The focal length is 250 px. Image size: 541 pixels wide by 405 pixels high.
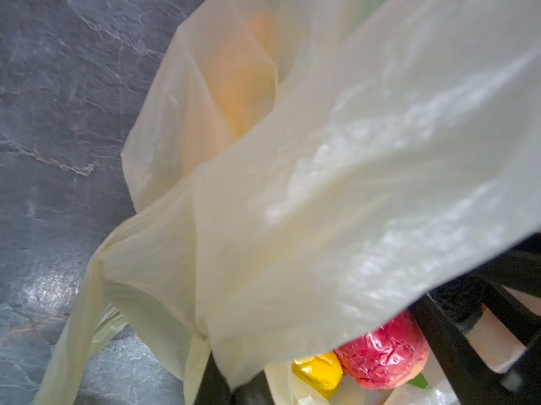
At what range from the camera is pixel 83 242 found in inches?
3.93

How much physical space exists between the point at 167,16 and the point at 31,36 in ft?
0.181

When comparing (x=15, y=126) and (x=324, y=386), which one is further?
(x=324, y=386)

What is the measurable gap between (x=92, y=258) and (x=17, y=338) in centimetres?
4.1

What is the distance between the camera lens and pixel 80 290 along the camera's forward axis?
10.0cm

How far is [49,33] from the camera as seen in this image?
0.290ft

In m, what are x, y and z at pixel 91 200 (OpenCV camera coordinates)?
(-0.078, -0.001, 0.100)

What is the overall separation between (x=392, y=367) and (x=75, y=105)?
0.173m

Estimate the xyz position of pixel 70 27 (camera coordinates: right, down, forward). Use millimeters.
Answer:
(-81, -67, 92)

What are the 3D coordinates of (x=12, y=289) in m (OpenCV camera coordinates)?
(-0.105, 0.033, 0.089)

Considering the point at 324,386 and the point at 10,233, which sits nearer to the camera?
the point at 10,233

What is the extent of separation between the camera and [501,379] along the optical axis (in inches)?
3.90

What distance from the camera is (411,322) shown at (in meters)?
0.127

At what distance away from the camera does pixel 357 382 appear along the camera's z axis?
13.0 cm

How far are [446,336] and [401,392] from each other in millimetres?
51

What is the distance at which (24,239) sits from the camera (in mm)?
90

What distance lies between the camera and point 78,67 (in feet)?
0.308

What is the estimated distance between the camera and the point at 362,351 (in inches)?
4.83

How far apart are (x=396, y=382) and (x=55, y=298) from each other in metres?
0.154

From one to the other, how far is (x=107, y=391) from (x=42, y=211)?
8.3 centimetres

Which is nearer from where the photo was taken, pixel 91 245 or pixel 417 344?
pixel 91 245
